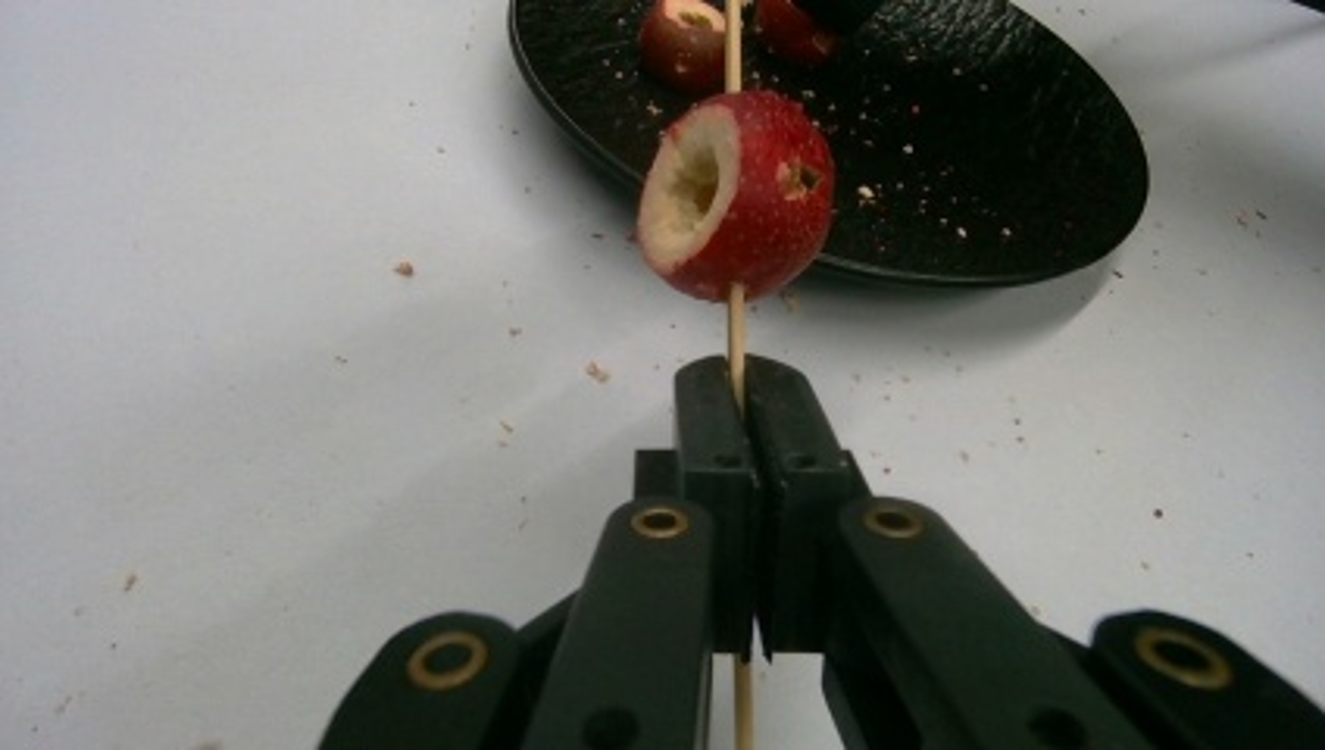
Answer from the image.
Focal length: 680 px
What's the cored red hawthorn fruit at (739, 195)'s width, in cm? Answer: The cored red hawthorn fruit at (739, 195): about 3 cm.
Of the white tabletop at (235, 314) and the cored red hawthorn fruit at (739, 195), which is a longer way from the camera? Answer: The white tabletop, by depth.
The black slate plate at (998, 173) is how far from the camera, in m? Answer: It's roughly 0.22 m from the lens.
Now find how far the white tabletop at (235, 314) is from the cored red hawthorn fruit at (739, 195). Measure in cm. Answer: Around 12 cm, point to point.
